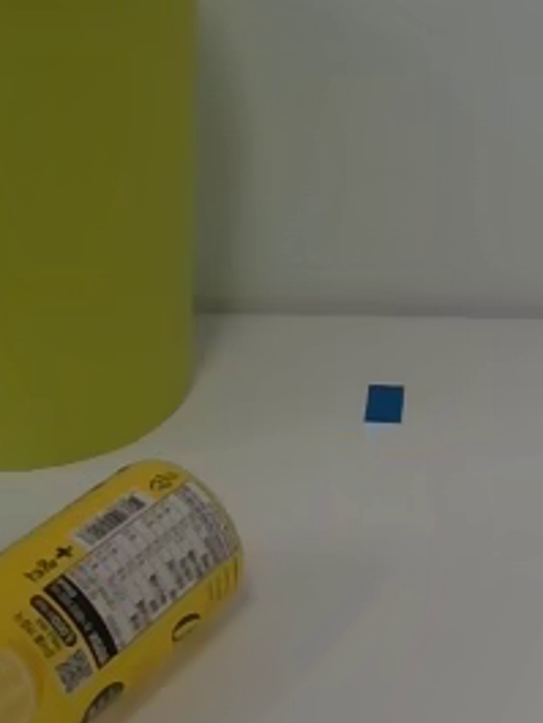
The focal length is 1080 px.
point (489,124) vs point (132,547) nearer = point (132,547)
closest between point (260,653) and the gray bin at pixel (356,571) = no gray bin in this image
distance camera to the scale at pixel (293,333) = no scale visible
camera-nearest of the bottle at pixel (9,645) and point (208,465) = the bottle at pixel (9,645)
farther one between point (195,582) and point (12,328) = point (12,328)
